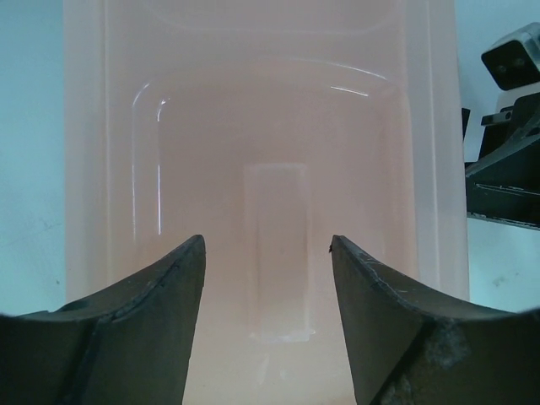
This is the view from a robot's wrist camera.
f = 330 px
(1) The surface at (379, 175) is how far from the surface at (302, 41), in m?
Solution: The distance is about 0.167 metres.
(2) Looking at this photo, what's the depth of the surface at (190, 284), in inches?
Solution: The surface at (190, 284) sits about 4.9 inches away.
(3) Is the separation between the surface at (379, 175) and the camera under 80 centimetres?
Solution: Yes
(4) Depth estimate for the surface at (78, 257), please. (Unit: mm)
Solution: Close to 338 millimetres.
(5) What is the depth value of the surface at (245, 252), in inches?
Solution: Approximately 13.6 inches.
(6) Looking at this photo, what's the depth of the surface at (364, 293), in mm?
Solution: Close to 101 millimetres.
